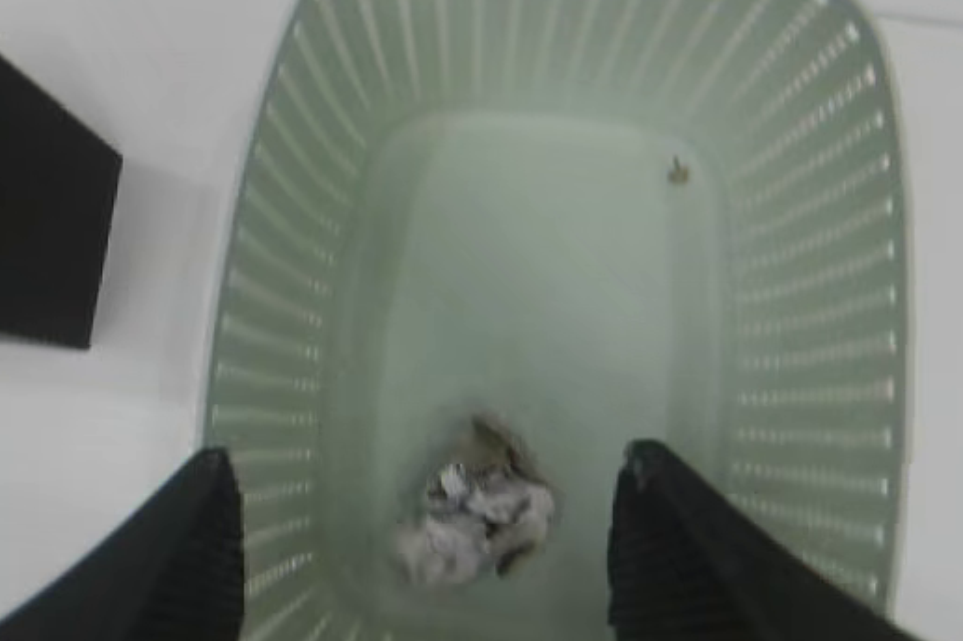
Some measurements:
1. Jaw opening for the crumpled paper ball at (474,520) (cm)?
around 4 centimeters
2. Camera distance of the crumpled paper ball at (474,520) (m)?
around 0.28 meters
